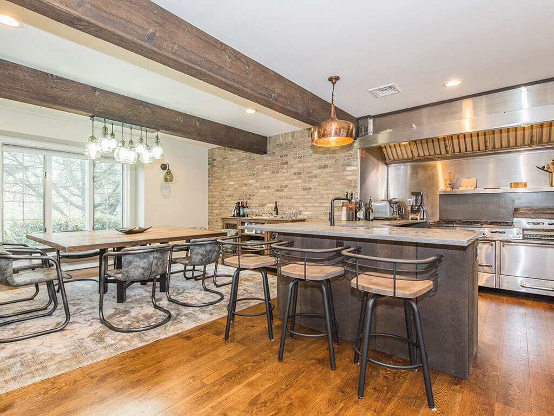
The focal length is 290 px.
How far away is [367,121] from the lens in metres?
4.55

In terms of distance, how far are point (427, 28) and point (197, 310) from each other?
3388mm

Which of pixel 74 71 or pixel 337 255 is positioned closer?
pixel 337 255

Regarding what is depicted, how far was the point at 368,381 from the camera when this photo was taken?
1.94m

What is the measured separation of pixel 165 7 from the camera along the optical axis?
2076 mm

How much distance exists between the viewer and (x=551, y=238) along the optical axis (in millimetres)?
3621

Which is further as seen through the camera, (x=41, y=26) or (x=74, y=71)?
(x=74, y=71)

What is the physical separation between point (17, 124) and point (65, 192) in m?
1.28

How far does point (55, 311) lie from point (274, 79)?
3.38 m

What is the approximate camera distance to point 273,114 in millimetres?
4449

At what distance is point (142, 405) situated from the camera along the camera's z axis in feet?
5.56

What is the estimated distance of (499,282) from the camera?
12.9 ft

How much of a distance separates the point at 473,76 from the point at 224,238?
325 cm

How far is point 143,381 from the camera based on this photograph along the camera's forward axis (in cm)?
193

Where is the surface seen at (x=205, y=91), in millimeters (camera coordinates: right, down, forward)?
(-888, -1444, 3617)

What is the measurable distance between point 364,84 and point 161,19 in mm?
2252

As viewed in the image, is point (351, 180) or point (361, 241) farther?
point (351, 180)

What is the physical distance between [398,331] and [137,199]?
18.2 ft

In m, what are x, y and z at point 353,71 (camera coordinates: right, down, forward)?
(0.79, -1.42, 3.04)

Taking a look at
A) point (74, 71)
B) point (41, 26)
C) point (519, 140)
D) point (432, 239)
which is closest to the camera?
point (432, 239)

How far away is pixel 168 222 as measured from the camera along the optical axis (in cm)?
634

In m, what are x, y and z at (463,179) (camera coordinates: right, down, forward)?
(2.97, -0.46, 4.66)

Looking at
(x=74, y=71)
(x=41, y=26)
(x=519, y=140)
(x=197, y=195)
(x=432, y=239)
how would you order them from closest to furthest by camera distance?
(x=432, y=239), (x=41, y=26), (x=74, y=71), (x=519, y=140), (x=197, y=195)
